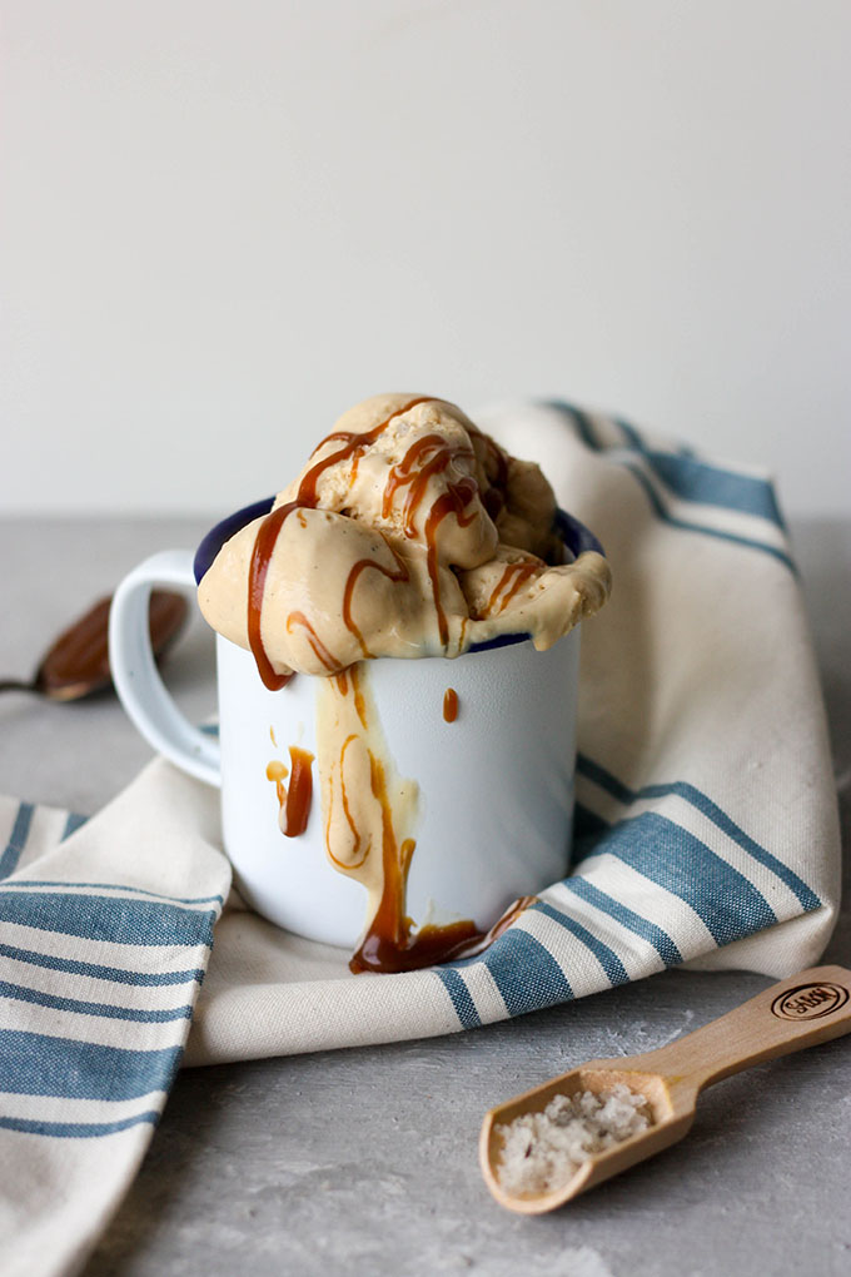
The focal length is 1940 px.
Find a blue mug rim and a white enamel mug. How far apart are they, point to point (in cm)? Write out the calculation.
Blue mug rim: at (258, 508), depth ~ 43.0 cm
White enamel mug: at (447, 763), depth ~ 40.1 cm
Gap across the image ~ 6.9 cm
Depth gap = 43.0 - 40.1 = 2.9 cm
Total distance = sqrt(gap across the image**2 + depth gap**2) = sqrt(6.9**2 + 2.9**2) = 7.5 cm
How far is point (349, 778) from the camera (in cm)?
39.9
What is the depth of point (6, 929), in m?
0.401
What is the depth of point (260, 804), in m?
0.416
